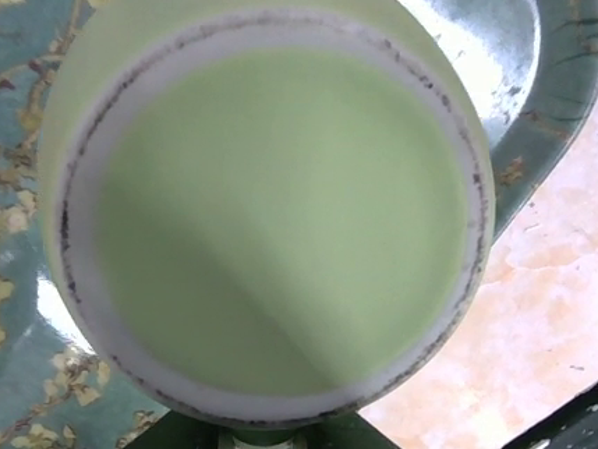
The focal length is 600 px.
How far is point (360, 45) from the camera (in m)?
0.068
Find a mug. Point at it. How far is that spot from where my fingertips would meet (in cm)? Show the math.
Where the fingertips would meet: pixel (264, 371), depth ≈ 14.9 cm
Mug: pixel (265, 174), depth ≈ 7.3 cm
Ahead = object depth - fingertip depth = 7.3 - 14.9 = -7.6 cm
Right of the fingertips ≈ 0.0 cm
Down from the fingertips ≈ -3.4 cm
Straight-line distance = √(ahead² + right² + down²) = √((-7.6)² + 0.0² + (-3.4)²) = 8.3 cm
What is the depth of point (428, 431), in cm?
23.6
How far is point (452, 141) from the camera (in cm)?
7.4
